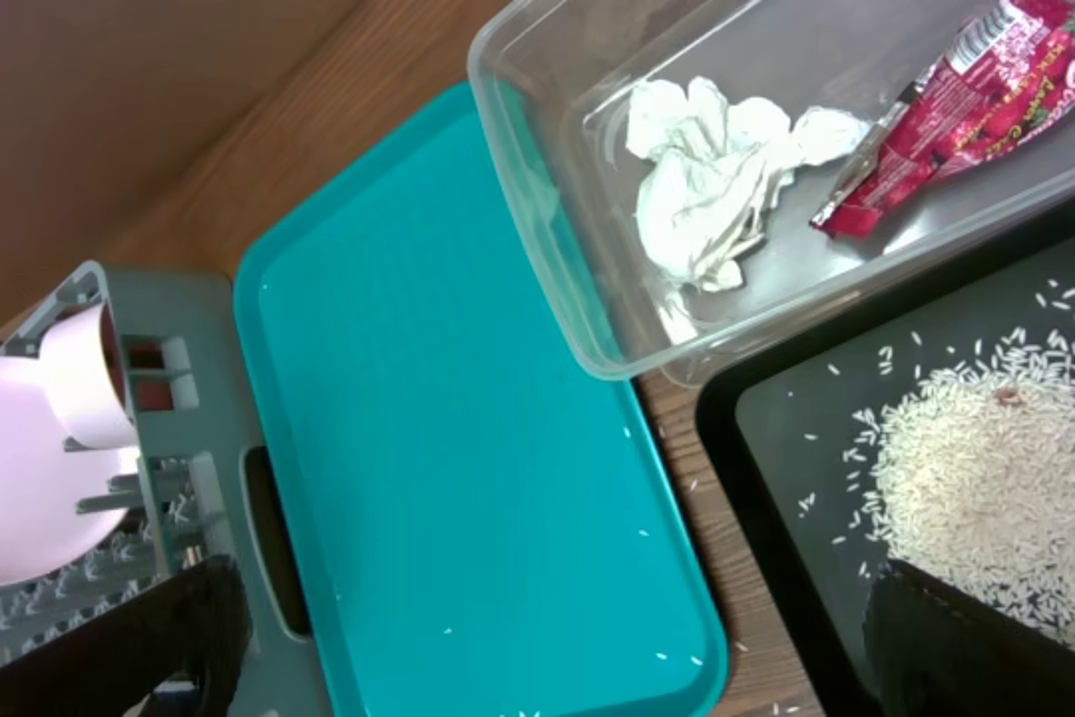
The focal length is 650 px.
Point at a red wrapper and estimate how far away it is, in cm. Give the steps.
Position in the image: (1034, 52)
Edge pixels: (930, 71), (999, 156)
Apparent span = √((999 - 930)² + (156 - 71)²) = 109 px
Real span ≈ 4.8 cm
Distance = focal length × real span / apparent span = 650 × 4.8 / 109 = 28.6 cm
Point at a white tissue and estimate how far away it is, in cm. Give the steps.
Position in the image: (725, 150)
Edge pixels: (706, 288), (752, 99)
Apparent span = √((752 - 706)² + (288 - 99)²) = 195 px
Real span ≈ 10.2 cm
Distance = focal length × real span / apparent span = 650 × 10.2 / 195 = 34.0 cm
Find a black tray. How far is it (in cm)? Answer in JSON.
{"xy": [964, 301], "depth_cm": 29.5}
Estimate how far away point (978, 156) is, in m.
0.278
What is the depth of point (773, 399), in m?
0.334
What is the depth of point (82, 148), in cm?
53.7
